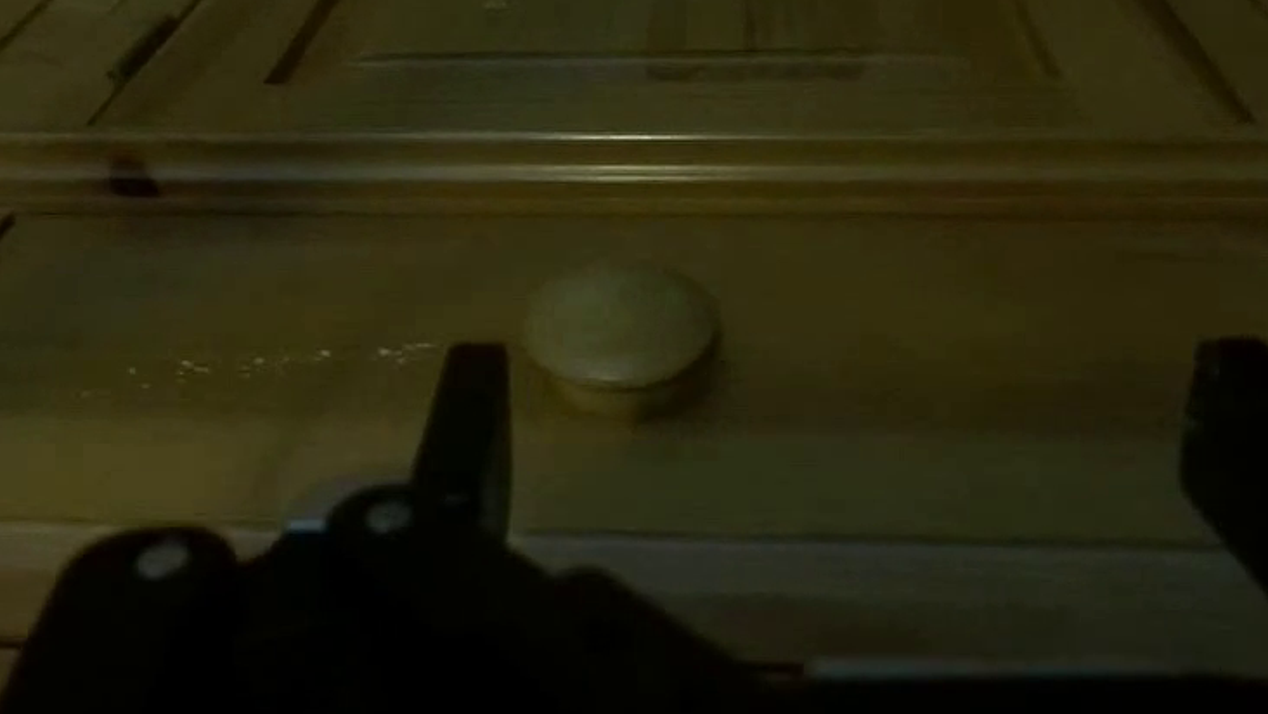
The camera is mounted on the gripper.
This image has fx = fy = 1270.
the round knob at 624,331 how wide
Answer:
I'd estimate 5 centimeters.
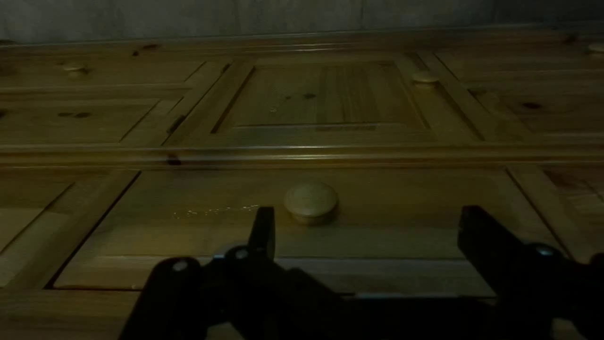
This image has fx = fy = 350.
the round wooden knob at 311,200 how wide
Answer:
I'd estimate 5 centimeters.
